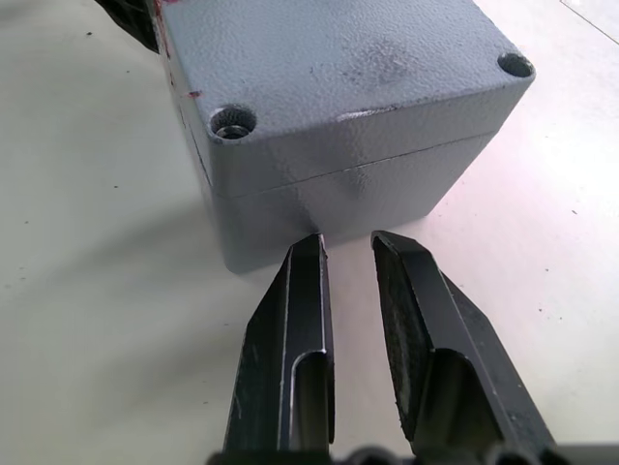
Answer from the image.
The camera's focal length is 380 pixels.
camera range to point 466,222 (cm): 13.9
camera range to the lid at pixel 329,69 (cm): 7.1
camera range to point 356,36 (cm): 7.6
camera range to point 459,76 (cm): 7.5
camera range to point 126,273 (cm): 11.2
camera range to point 277,211 (cm): 8.5
